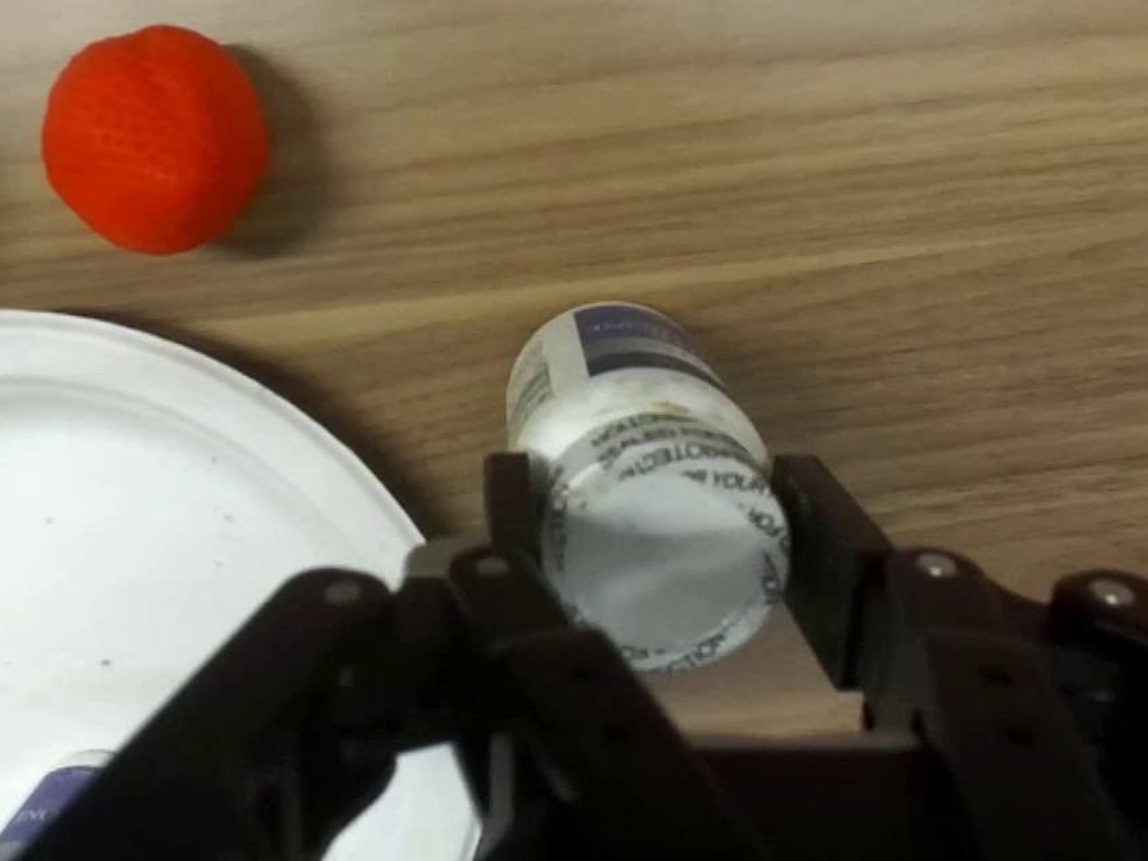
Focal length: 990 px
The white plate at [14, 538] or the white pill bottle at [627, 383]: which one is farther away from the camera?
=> the white plate
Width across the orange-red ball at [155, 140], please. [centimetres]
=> 4.4 cm
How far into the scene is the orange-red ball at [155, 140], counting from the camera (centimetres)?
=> 18.4 cm
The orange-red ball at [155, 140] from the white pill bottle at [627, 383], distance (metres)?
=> 0.098 m
